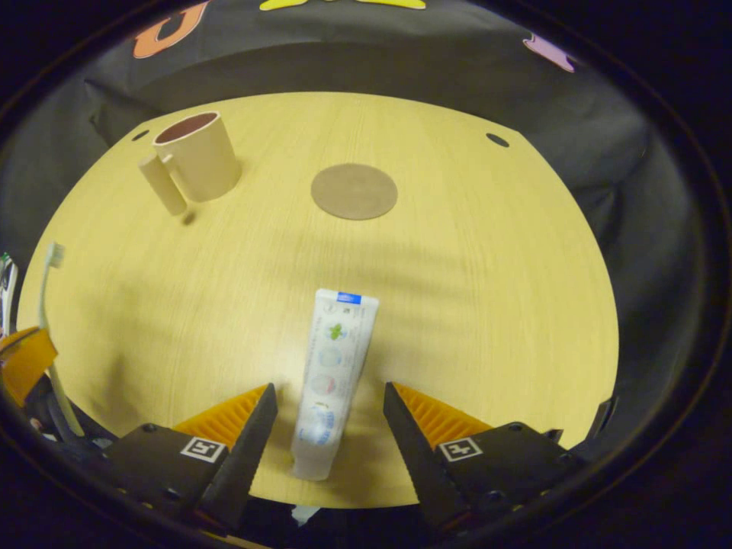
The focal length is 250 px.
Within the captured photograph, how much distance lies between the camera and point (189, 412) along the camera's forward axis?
0.123 metres

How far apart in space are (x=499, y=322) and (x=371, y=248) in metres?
0.140

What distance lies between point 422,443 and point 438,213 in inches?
9.19

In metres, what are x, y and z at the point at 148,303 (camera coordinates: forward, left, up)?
(0.158, 0.198, -0.028)

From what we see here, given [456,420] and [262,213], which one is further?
[262,213]

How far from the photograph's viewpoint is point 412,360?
0.566 ft

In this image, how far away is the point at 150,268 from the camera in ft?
0.570

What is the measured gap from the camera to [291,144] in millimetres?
283

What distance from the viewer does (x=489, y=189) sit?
286 mm

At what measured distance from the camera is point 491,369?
176 millimetres

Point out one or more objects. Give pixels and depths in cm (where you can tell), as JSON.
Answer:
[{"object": "cup", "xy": [196, 156], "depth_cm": 16.1}, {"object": "white toothpaste tube", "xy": [332, 374]}, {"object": "toothbrush", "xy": [42, 301]}]

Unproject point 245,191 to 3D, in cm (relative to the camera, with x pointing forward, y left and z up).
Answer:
(23.1, 12.8, 10.5)

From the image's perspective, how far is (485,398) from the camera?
0.536ft

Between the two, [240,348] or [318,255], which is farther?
[318,255]

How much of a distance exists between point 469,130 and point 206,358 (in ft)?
1.918

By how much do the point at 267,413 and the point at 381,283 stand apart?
13.8 cm

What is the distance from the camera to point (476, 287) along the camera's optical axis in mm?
210

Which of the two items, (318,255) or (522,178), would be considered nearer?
(318,255)
